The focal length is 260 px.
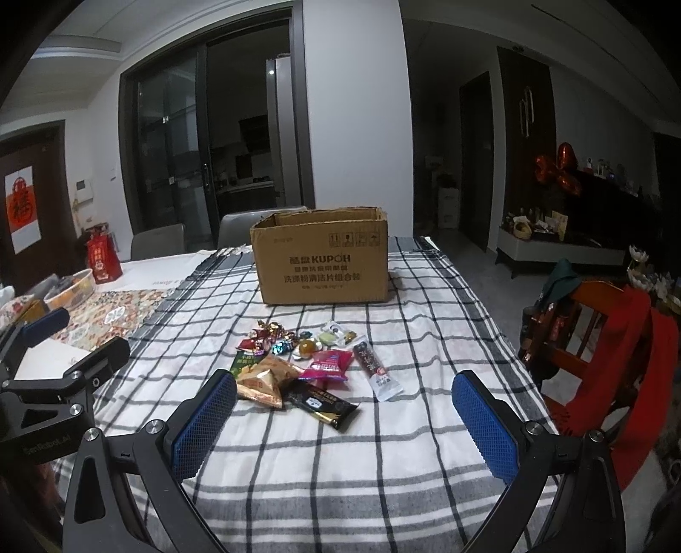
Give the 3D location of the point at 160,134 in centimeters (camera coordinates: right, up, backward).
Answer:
(-139.5, 120.5, -134.2)

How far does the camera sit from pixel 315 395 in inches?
11.37

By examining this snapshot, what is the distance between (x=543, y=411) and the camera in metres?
0.227

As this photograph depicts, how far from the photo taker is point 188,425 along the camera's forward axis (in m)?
0.067

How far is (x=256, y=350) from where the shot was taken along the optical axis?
355 millimetres

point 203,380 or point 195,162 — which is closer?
point 203,380

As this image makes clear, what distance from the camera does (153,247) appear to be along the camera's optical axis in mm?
907

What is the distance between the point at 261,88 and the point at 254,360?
12.963 ft

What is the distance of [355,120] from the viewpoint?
1.266 metres

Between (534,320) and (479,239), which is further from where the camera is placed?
(479,239)

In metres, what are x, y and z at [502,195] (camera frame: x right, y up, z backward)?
(1.567, 0.970, -2.133)

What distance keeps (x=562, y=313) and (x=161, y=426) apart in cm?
65.0

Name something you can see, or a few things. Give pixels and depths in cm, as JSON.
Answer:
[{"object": "checked worktop", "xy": [298, 464], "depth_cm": 21.8}]

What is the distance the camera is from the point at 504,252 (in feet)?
7.244

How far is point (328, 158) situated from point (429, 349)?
1366mm

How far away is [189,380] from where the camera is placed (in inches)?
12.51

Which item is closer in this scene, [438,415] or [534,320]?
[438,415]

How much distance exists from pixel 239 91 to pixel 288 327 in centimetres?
402.0
